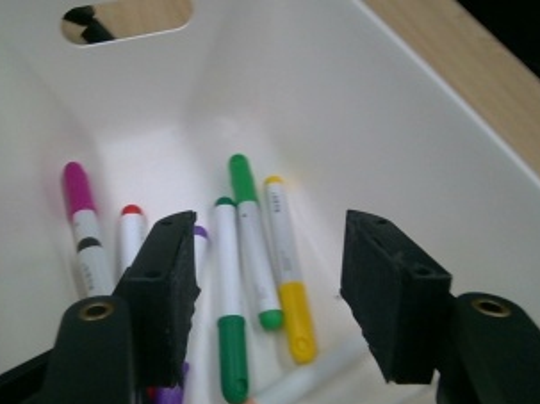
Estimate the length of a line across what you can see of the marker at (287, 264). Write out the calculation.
True span: about 13.1 cm
Opposite edges: (271, 176), (305, 362)
Apparent span = sqrt((305 - 271)^2 + (362 - 176)^2) = 189 px
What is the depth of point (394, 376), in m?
0.078
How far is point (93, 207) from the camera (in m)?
0.260
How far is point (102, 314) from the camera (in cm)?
6.9
